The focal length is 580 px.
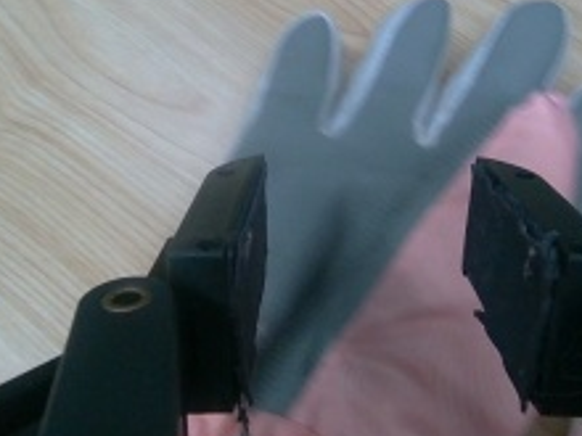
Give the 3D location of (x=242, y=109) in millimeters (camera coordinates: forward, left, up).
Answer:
(198, 17, 38)

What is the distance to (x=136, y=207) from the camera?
0.184 m

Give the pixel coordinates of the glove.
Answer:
(384, 128)

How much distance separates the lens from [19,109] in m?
0.198

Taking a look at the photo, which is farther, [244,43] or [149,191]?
[244,43]

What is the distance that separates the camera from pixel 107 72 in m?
0.204

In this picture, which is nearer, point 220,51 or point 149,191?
point 149,191

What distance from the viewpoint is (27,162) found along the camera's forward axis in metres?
0.190

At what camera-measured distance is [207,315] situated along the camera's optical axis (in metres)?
0.077

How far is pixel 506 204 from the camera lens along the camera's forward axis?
0.088 meters

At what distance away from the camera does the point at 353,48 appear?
8.15 inches

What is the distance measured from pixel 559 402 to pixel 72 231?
0.148m

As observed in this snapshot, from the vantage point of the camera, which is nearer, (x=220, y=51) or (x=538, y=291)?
(x=538, y=291)

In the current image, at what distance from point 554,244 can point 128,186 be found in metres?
0.143

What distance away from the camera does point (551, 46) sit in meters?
0.172

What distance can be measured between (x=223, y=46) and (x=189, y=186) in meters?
0.057

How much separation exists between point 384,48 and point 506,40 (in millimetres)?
39

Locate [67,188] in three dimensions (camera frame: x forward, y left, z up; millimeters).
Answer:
(187, 72, 10)
